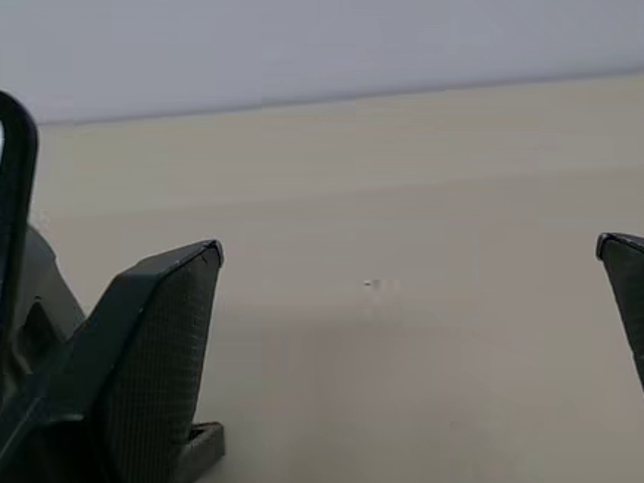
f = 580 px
How much distance separates the camera from the spot at pixel (206, 256)?
[A] 9.9 centimetres
[B] 45.3 centimetres
[C] 21.1 centimetres
[D] 97.2 centimetres
A
Which of the spot at pixel (134, 368) and the spot at pixel (25, 231) is the camera farther from?
[A] the spot at pixel (25, 231)
[B] the spot at pixel (134, 368)
A
Which is closest to the camera between the spot at pixel (147, 312) and the spot at pixel (3, 227)?
[A] the spot at pixel (147, 312)
[B] the spot at pixel (3, 227)
A
distance from the spot at pixel (140, 370) to the spot at pixel (3, 227)?
[A] 13.1 centimetres
[B] 6.2 centimetres
B
